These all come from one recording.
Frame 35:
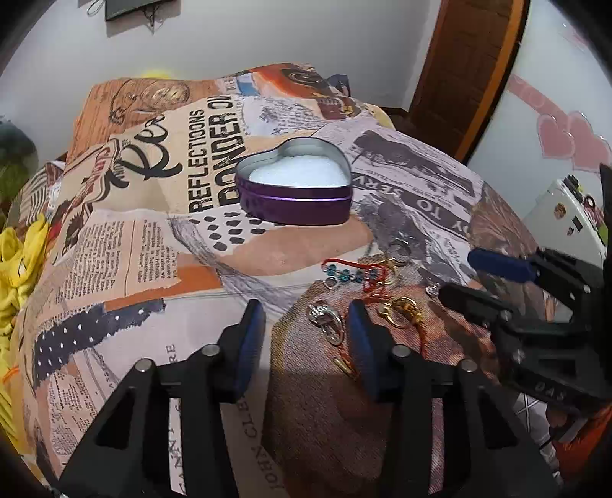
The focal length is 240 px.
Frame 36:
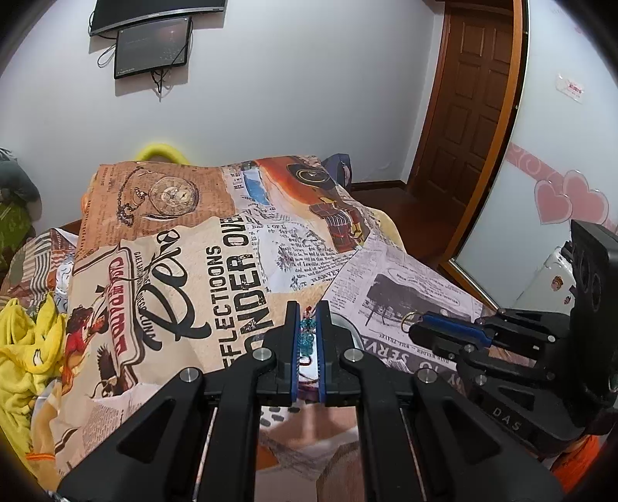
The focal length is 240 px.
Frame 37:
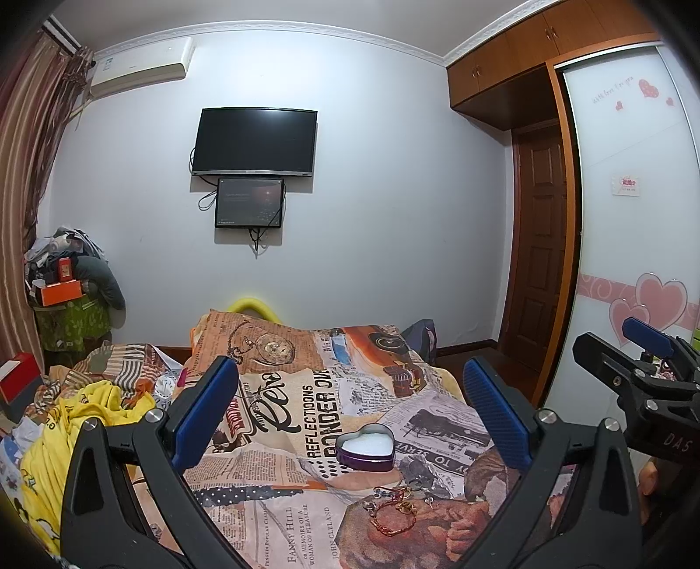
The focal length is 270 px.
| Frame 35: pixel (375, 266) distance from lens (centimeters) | 17 |
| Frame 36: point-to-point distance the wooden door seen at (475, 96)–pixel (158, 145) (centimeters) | 219 |
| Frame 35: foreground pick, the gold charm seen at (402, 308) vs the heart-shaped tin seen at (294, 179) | gold charm |
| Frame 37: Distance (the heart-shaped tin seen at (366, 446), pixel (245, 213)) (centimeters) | 136 |
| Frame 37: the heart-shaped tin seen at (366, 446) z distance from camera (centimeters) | 38 |
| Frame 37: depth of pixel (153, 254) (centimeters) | 132 |
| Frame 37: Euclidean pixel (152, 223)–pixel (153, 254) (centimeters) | 19 |
